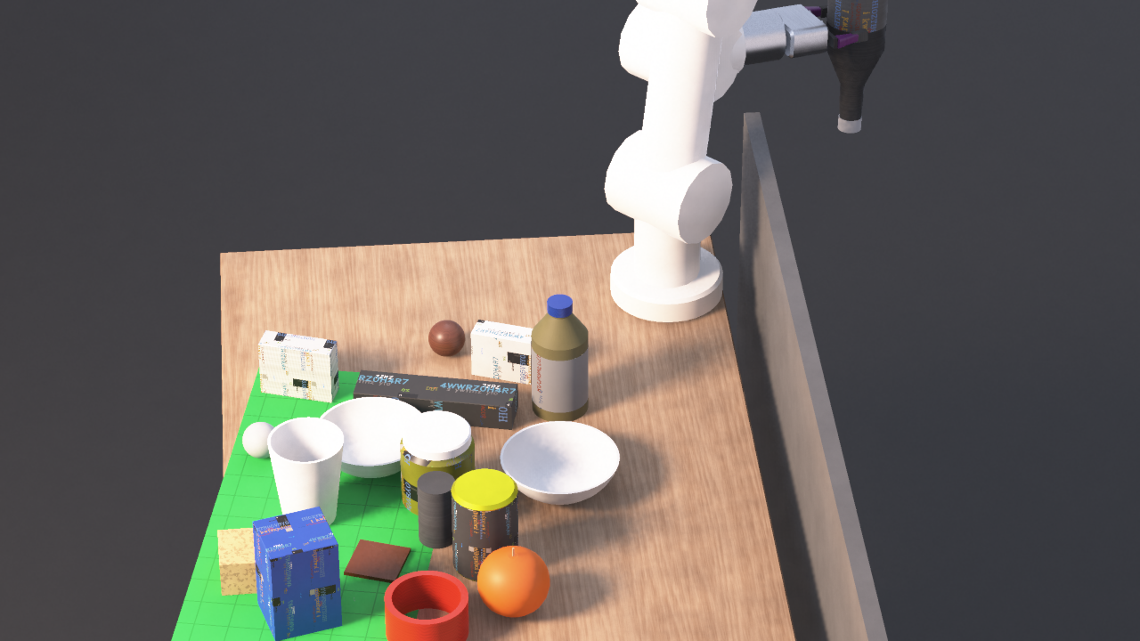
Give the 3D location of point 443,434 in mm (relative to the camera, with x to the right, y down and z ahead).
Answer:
(-144, 130, 4072)

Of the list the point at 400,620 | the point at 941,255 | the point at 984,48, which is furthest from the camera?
the point at 984,48

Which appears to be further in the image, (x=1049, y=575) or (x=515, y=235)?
(x=515, y=235)

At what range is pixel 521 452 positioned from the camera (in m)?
4.174

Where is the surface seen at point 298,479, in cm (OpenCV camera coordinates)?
(-30.5, 17.9, 403.4)

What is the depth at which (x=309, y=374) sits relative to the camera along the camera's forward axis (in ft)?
14.012

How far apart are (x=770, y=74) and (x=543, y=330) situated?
221.2 centimetres

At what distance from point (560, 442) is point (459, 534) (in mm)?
251

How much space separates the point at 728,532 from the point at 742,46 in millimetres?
699

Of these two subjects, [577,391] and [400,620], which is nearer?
[400,620]

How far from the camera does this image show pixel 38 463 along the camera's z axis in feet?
17.797

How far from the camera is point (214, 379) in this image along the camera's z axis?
559.8 cm

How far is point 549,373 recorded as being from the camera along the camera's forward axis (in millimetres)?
4217

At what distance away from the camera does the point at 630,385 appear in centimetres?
431.7

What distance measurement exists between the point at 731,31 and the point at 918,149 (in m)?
1.930

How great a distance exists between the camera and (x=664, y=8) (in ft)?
13.915

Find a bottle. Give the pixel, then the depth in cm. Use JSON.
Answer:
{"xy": [855, 54], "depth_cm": 455.6}

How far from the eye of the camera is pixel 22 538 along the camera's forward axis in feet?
17.319

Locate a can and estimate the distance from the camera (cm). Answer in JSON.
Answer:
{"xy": [482, 518], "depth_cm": 395.8}
